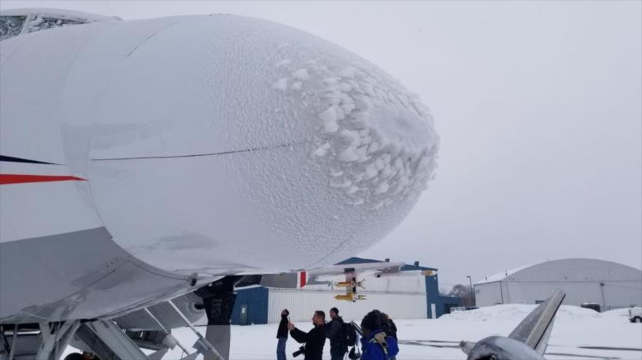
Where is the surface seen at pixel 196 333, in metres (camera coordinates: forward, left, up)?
(5.42, 1.41, -1.74)

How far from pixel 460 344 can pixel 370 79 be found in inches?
53.5

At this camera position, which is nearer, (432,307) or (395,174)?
(395,174)

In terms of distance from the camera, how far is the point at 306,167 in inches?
81.4

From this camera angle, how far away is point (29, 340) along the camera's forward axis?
4168mm

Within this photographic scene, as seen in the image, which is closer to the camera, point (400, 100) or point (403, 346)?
point (400, 100)

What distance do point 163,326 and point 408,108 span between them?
180 inches

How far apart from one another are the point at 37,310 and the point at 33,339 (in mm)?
1536

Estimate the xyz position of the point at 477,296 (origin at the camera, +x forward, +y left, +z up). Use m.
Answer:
(55.69, -18.24, -13.65)

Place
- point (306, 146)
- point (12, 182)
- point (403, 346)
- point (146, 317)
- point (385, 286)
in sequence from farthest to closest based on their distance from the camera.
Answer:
point (385, 286) → point (403, 346) → point (146, 317) → point (12, 182) → point (306, 146)

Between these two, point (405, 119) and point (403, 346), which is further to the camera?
point (403, 346)

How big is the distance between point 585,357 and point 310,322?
79.2 feet

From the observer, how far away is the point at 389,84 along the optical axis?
2.30 meters

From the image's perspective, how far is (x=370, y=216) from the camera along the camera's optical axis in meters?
2.32

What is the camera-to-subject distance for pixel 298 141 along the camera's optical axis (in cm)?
206

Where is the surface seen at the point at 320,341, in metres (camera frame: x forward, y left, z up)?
(8.21, 0.01, -2.78)

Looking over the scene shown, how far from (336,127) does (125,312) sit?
2480mm

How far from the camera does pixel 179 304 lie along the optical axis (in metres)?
5.80

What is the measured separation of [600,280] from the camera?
47.5m

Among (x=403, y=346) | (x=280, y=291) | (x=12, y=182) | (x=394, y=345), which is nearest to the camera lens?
(x=12, y=182)

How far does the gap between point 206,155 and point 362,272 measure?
36.8ft

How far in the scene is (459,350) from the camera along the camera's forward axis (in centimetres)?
1538

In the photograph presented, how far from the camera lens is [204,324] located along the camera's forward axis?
92.9 ft
